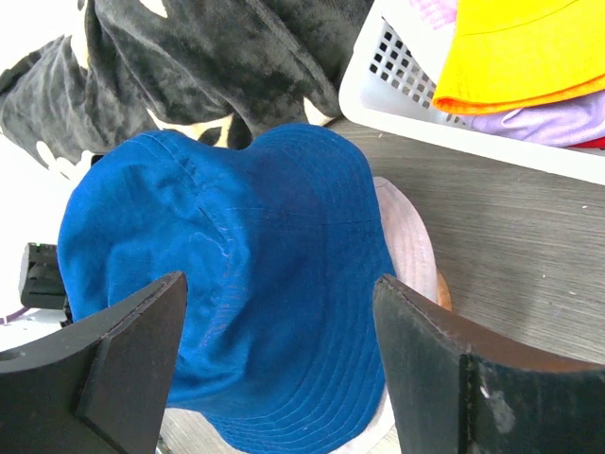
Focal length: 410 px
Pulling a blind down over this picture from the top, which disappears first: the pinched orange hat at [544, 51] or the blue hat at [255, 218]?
The pinched orange hat.
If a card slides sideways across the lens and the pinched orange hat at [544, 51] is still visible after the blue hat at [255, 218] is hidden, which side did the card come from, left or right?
Left.
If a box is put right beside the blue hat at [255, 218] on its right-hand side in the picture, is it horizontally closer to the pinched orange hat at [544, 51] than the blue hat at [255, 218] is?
Yes.
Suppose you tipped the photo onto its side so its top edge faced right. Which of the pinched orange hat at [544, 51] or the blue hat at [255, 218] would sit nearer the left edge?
The blue hat.
